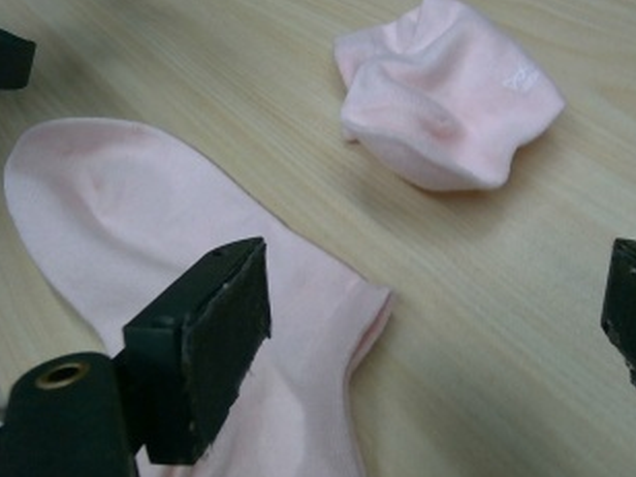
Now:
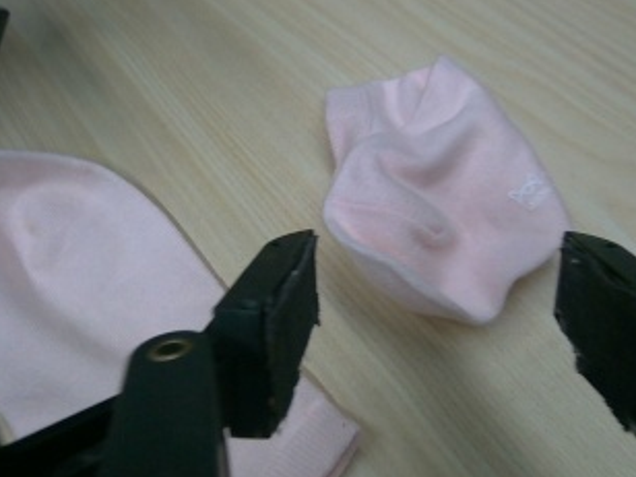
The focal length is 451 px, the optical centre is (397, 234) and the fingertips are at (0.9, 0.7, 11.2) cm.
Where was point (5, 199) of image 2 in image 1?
[74, 163]
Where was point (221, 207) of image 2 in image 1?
[253, 147]
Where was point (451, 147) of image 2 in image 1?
[446, 54]
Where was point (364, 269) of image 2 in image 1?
[379, 153]
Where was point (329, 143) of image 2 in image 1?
[340, 77]
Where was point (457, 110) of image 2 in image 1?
[449, 24]
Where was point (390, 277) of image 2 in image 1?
[402, 151]
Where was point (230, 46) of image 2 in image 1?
[245, 24]
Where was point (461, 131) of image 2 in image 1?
[454, 38]
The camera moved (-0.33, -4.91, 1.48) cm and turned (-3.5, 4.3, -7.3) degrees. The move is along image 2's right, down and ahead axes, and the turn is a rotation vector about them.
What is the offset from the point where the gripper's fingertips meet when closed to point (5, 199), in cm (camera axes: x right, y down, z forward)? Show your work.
In image 1: (74, 163)
Lens distortion: small
Corrected for the turn = (74, 163) rotated by (3.5, -4.3, 7.3) degrees = (29, 83)
Disparity in y = 83 − 199 = -116 px
Pixels from centre = 83 − 234 = -151 px
Depth = (focal length × move down − pixels from centre × move ahead) / disparity = (451 × (-4.91) − (-151) × 1.48) / (-116) = (-2214.41 − (-223.48)) / (-116) = -1990.93 / (-116) = 17.2 cm
Right of the camera ≈ -15.2 cm
Down from the camera ≈ -1.4 cm
Offset = (right, down, depth) − fingertips = (-15.2, -1.4, 17.2) − (0.9, 0.7, 11.2) = (-16.1, -2.1, 6.0) cm
Would the fingertips close on that exact spot? no
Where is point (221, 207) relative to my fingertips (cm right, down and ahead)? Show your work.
In image 1: (253, 147)
Lens distortion: small
Corrected for the turn = (253, 147) rotated by (3.5, -4.3, 7.3) degrees = (227, 95)
Disparity in y = 95 − 207 = -112 px
Pixels from centre = 95 − 234 = -139 px
Depth = (focal length × move down − pixels from centre × move ahead) / disparity = (451 × (-4.91) − (-139) × 1.48) / (-112) = (-2214.41 − (-205.72)) / (-112) = -2008.69 / (-112) = 17.9 cm
Right of the camera = (x − centre x) × depth / focal length = (221 − 397) × 17.9 / 451 = -7.0 cm
Down from the camera = (y − centre y) × depth / focal length = (207 − 234) × 17.9 / 451 = -1.1 cm
Offset = (right, down, depth) − fingertips = (-7.0, -1.1, 17.9) − (0.9, 0.7, 11.2) = (-7.9, -1.8, 6.7) cm
Would the fingertips close on that exact spot? no
